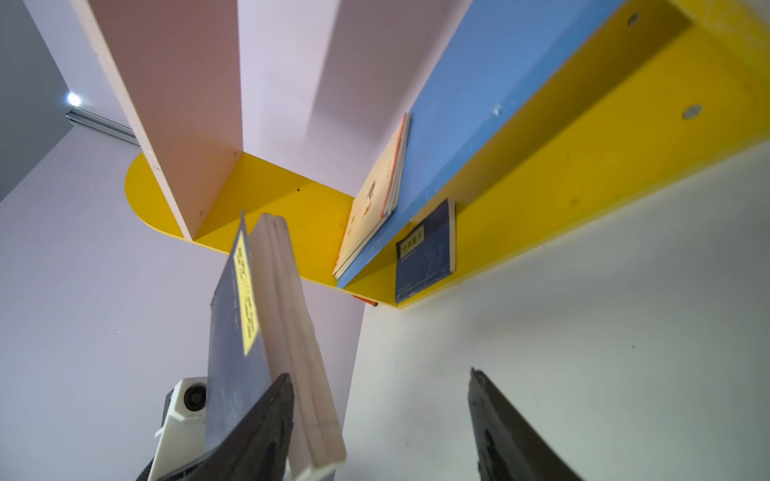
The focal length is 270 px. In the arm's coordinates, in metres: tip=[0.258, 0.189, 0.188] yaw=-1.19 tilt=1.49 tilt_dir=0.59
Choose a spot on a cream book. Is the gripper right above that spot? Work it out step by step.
Cream book: at (383, 204)
Where the gripper would land: (724, 454)
Error right in the image ≈ -0.073 m
Error up in the image ≈ 0.230 m
Image right, in the arm's axes = (cos(yaw), sin(yaw)) = (cos(-1.19), sin(-1.19)) = (0.372, -0.928)
Image up, in the arm's axes = (-sin(yaw), cos(yaw)) = (0.928, 0.372)
Move = error right × image right + error up × image up = -0.073 × (0.372, -0.928) + 0.230 × (0.928, 0.372) = (0.186, 0.153) m
Goal = tip + move = (0.258, 0.189) + (0.186, 0.153) = (0.444, 0.342) m
Distance to move = √(0.186² + 0.153²) = 0.241 m
Lined up (within 0.02 m)? 0.241 ≥ 0.02, so no
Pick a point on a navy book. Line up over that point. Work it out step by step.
Navy book: at (426, 254)
Where the gripper would land: (724, 454)
Error right in the image ≈ -0.184 m
Error up in the image ≈ 0.310 m
Image right, in the arm's axes = (cos(yaw), sin(yaw)) = (cos(-1.19), sin(-1.19)) = (0.372, -0.928)
Image up, in the arm's axes = (-sin(yaw), cos(yaw)) = (0.928, 0.372)
Move = error right × image right + error up × image up = -0.184 × (0.372, -0.928) + 0.310 × (0.928, 0.372) = (0.219, 0.286) m
Goal = tip + move = (0.258, 0.189) + (0.219, 0.286) = (0.477, 0.475) m
Distance to move = √(0.219² + 0.286²) = 0.360 m
Lined up before the move (within 0.02 m)? 0.360 ≥ 0.02, so no
